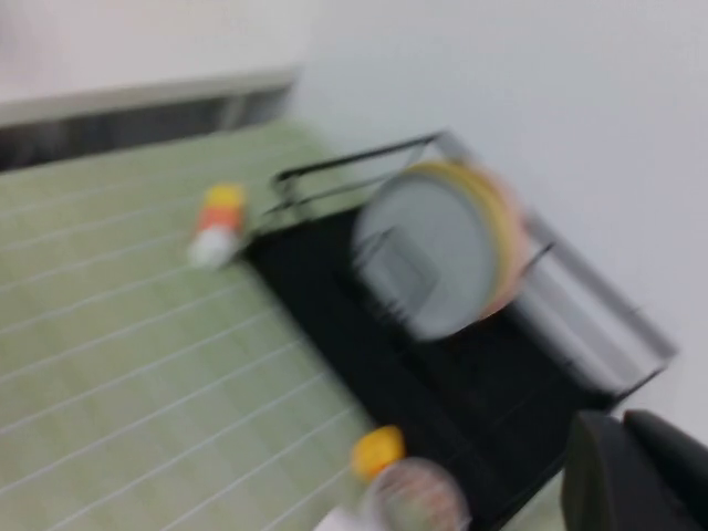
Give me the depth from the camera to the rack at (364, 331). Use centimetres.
76

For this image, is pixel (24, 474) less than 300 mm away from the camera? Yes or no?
no

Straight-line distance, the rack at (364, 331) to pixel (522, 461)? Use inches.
9

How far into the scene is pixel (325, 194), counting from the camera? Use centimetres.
93

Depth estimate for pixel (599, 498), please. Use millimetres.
92

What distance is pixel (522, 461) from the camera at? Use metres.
0.72

